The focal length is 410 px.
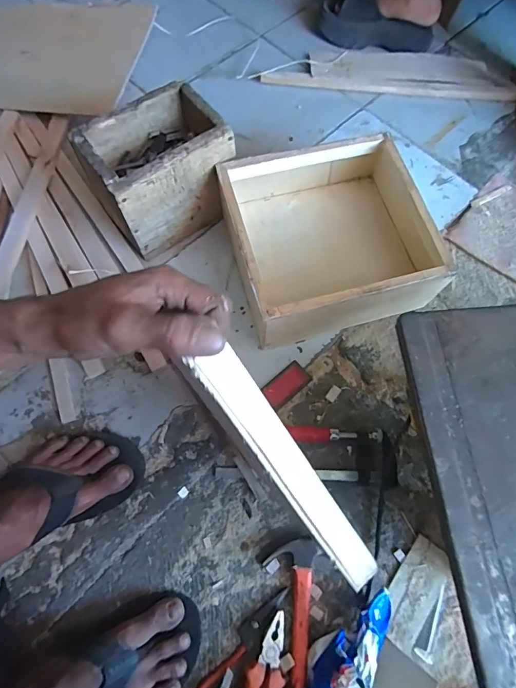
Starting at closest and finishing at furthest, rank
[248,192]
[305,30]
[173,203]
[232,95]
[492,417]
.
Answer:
[492,417] < [173,203] < [248,192] < [232,95] < [305,30]

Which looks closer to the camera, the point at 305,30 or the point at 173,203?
the point at 173,203

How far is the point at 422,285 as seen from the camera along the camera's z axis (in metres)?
0.564

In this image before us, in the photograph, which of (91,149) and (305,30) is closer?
(91,149)

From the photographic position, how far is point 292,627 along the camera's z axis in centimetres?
50.4

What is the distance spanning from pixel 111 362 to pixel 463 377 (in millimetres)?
477

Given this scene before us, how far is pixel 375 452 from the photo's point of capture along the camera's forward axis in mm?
586

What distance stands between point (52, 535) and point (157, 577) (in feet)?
0.492

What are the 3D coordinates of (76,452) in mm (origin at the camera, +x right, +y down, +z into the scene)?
(-244, 145, 560)

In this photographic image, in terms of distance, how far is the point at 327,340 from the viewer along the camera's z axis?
648 millimetres

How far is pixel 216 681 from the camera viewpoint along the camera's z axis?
49.4 cm

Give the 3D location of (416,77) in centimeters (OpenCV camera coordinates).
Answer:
(33.0, -55.6, 82.9)

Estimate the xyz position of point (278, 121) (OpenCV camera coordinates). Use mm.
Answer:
(41, -437, 791)

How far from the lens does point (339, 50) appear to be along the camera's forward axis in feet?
2.859

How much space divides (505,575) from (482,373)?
0.172 m

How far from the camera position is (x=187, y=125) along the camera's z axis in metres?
0.643

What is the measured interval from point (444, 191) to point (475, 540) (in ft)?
2.083

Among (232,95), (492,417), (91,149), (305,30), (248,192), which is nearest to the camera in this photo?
(492,417)

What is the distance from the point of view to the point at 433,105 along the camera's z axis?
81.4 cm

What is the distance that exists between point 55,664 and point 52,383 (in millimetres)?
343

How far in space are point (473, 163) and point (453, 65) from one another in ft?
0.835

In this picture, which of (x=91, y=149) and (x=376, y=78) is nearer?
(x=91, y=149)

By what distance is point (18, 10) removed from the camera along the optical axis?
2.870 feet
